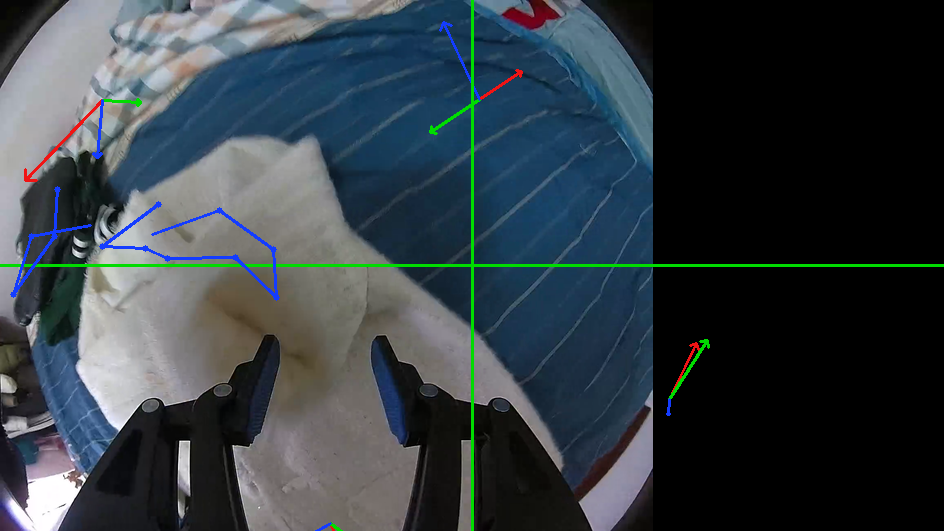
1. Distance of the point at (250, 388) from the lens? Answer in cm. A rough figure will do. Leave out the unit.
8
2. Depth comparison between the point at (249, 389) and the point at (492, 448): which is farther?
point at (249, 389)
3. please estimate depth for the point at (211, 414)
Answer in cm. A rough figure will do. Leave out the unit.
6
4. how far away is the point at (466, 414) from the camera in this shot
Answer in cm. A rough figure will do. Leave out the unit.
6
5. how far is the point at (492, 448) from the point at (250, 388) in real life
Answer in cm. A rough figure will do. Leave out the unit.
8
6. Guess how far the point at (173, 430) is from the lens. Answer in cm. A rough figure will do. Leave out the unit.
6
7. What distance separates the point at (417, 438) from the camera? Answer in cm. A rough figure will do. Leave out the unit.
6
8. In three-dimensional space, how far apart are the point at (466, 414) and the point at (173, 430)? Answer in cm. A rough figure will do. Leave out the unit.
9
